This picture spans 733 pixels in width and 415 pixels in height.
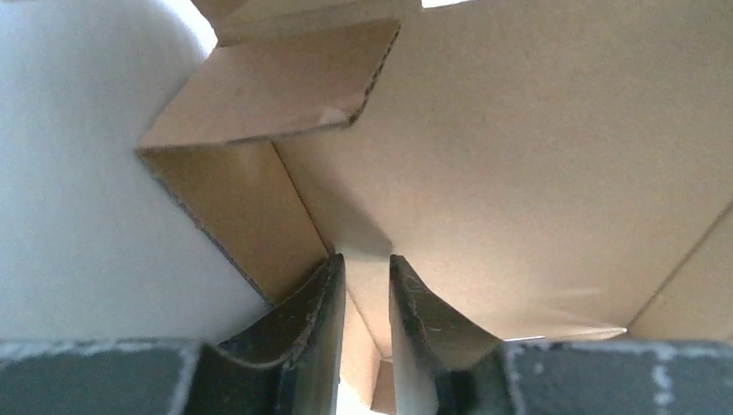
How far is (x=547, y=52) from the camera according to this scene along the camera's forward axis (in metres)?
0.088

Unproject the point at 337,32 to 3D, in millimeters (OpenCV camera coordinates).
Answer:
(-6, -34, 84)

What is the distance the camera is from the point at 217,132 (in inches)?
2.65

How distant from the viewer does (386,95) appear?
0.321 ft

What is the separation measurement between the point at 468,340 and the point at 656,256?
10.9 centimetres

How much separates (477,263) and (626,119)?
7.0 centimetres

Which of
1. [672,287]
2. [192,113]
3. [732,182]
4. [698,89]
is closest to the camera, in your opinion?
[192,113]

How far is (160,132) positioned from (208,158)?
0.047 ft

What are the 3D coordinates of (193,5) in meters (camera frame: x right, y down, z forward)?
(-0.032, -0.038, 0.081)

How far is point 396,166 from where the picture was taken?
0.116 m

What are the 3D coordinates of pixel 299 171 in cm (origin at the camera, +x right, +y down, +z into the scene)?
(-1.8, -1.0, 11.7)

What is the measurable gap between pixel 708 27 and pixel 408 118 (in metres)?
0.062

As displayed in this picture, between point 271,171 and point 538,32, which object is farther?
point 271,171

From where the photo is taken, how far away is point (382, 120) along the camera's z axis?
103 millimetres

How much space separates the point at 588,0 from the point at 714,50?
0.031 m

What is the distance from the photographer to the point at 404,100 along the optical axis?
3.88 inches

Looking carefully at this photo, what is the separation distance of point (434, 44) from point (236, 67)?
1.54 inches

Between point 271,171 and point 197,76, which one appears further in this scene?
point 271,171

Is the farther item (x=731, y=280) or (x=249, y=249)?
(x=731, y=280)

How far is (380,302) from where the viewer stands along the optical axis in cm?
18.0

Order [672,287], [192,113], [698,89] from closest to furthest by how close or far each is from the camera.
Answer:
[192,113]
[698,89]
[672,287]

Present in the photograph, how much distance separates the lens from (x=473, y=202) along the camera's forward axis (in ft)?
0.416

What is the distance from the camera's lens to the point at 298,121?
6.6 centimetres
